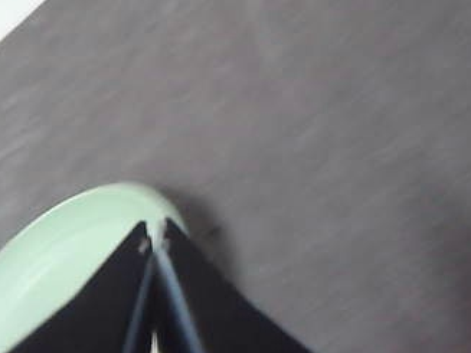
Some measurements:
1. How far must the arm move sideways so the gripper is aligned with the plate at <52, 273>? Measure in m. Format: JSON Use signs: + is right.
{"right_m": -0.059}
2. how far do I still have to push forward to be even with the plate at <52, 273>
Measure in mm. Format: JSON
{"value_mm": 199}
